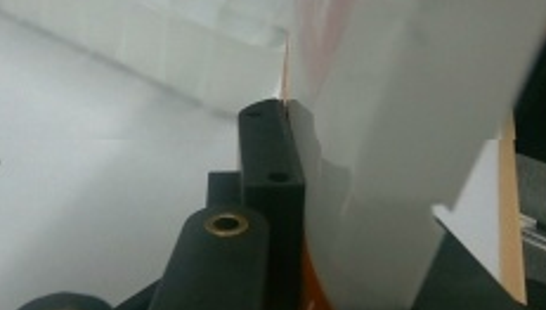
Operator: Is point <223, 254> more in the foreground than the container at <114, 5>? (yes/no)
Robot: Yes
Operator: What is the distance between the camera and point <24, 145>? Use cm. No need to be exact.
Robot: Approximately 24 centimetres
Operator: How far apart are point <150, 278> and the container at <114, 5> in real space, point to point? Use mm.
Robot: Approximately 149 millimetres
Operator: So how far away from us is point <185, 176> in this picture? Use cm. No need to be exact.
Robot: Approximately 25 centimetres
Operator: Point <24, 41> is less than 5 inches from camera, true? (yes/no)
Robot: No
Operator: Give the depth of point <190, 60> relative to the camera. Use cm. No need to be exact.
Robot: Approximately 28 centimetres
